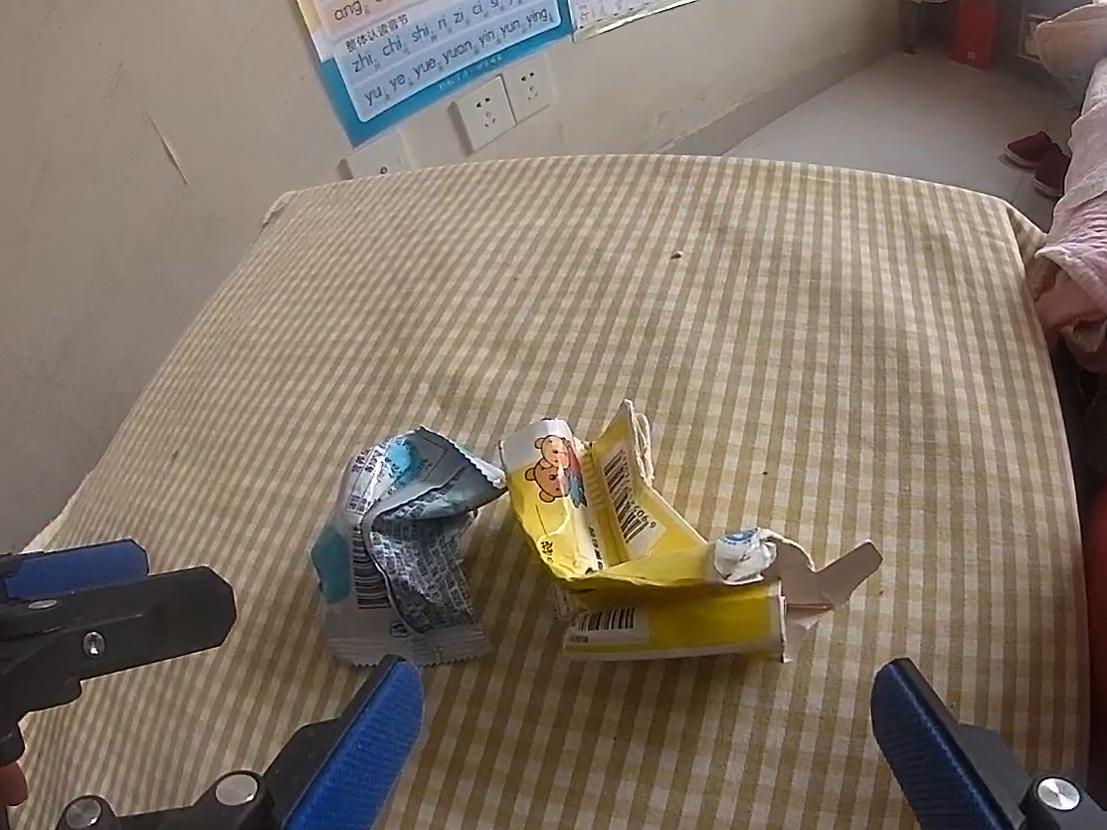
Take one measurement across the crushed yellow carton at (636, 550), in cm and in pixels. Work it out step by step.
True size ≈ 9.8 cm
Opposite edges: (506, 474), (793, 642)
Size in pixels = √((793 - 506)² + (642 - 474)²) = 333 px
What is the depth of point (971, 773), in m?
0.07
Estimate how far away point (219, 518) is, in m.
0.25
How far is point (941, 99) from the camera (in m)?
1.33
